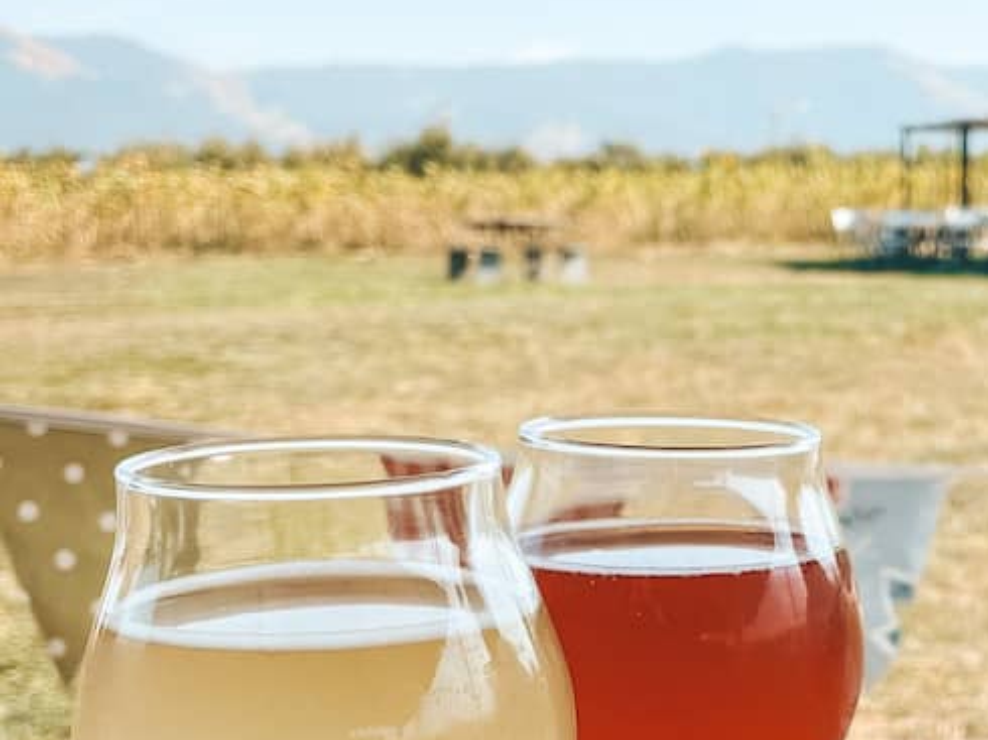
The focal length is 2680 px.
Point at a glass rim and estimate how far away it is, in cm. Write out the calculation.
Position in the image: (361, 486)
Endpoints: (115, 474), (503, 462)
Size in the image = √((503 - 115)² + (474 - 462)²) = 388 px
Real size ≈ 6.1 cm
Distance = focal length · real size / size in the image = 2680 · 6.1 / 388 = 42.1 cm
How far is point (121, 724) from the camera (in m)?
0.41
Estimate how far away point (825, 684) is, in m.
0.50
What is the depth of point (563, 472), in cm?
50.1
